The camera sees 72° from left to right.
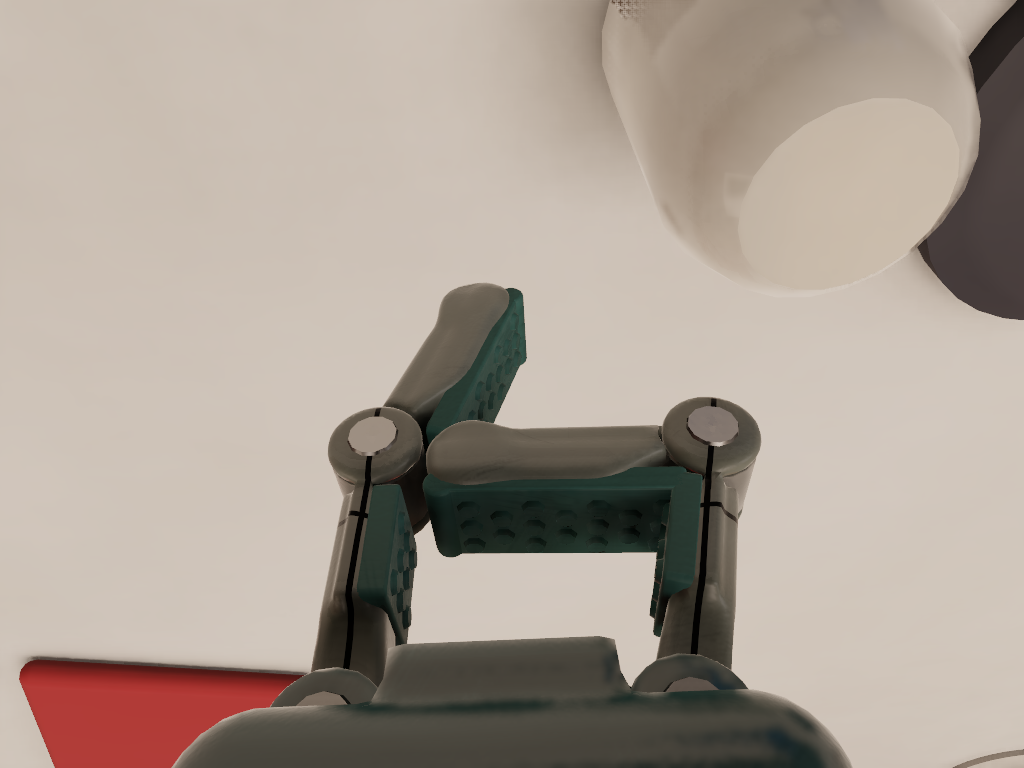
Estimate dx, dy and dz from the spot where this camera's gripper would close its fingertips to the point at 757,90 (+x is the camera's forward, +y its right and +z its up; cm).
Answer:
(0.3, 4.4, 4.5)

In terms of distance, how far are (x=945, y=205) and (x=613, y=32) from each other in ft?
0.305

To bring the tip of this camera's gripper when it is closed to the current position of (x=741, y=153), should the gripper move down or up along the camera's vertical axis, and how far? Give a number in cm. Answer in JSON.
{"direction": "up", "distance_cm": 3.5}

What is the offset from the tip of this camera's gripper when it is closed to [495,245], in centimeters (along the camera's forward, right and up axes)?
(12.6, -0.5, 4.2)

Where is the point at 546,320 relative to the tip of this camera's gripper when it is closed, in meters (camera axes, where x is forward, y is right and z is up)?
(0.151, 0.014, 0.018)

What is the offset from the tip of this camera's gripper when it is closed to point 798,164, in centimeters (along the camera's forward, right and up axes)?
(0.6, 5.2, 3.3)

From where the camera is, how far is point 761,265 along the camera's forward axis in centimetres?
14.1

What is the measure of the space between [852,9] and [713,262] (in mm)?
49

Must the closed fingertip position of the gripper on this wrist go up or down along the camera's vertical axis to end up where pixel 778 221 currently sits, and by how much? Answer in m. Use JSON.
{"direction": "up", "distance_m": 0.025}

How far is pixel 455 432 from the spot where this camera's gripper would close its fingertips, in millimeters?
28

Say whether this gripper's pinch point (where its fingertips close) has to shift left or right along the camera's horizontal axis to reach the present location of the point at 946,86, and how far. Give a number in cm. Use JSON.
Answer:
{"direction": "right", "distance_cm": 7.5}

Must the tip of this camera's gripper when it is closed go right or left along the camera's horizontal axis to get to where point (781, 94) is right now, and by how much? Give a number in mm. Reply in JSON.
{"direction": "right", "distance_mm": 47}

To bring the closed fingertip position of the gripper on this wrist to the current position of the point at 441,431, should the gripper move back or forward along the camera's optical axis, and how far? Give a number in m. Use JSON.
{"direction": "back", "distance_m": 0.023}

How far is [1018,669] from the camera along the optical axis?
0.550m

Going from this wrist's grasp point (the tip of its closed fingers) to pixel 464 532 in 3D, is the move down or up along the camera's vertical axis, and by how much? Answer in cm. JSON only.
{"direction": "down", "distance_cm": 2.6}

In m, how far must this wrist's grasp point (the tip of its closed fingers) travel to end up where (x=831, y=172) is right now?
0.067

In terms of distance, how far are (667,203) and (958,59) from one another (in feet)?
0.181

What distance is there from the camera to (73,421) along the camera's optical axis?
293 mm

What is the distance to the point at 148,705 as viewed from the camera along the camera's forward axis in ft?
1.494

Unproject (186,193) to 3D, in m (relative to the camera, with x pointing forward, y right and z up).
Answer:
(0.225, -0.103, 0.060)
